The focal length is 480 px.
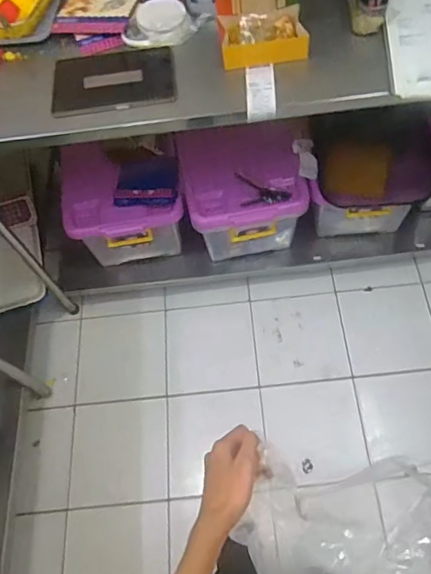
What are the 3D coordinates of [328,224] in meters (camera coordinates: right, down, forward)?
(0.372, -0.205, 1.540)

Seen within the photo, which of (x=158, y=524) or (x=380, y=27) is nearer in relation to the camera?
(x=380, y=27)

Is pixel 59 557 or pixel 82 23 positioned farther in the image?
pixel 59 557

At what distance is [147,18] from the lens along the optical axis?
1004 mm

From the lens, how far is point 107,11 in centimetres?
106.4

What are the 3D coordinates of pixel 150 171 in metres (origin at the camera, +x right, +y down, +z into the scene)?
(-0.204, -0.363, 1.496)

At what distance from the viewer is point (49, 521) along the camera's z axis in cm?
141.2

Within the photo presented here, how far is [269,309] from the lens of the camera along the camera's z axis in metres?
1.640

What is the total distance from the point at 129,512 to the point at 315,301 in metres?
0.880

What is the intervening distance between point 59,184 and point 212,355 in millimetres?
728

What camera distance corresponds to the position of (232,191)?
1375 mm

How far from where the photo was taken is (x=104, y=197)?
151.1 centimetres

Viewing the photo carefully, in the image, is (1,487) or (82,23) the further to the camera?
(1,487)

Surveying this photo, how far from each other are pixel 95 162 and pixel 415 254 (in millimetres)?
1118

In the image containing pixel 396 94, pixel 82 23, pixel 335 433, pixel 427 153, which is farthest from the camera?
pixel 335 433

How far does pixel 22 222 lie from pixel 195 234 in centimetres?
53.4

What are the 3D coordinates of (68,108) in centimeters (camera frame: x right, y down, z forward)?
(-30.8, -37.3, 99.9)

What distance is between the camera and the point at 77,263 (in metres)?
1.582

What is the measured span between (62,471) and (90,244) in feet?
2.279

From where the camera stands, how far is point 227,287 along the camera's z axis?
166.7 cm

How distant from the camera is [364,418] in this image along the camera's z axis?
1.488m

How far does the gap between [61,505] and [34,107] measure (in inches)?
43.29

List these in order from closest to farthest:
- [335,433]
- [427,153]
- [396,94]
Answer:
[396,94], [427,153], [335,433]
